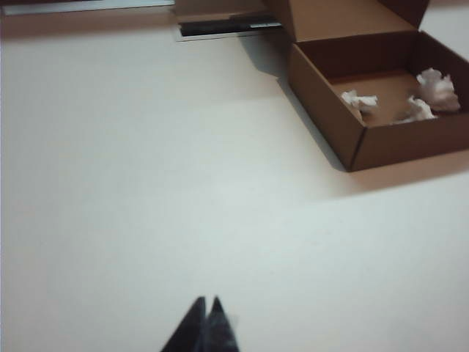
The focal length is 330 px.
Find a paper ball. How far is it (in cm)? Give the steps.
Pixel: (439, 89)
Edge pixels: (428, 69), (443, 111)
Size in pixels = sqrt((443 - 428)**2 + (111 - 69)**2) = 45 px
Actual size ~ 5.9 cm
Depth = focal length * actual size / size in pixels = 330 * 5.9 / 45 = 43.3 cm
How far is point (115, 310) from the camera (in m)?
0.260
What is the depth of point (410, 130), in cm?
34.6
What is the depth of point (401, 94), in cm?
47.7
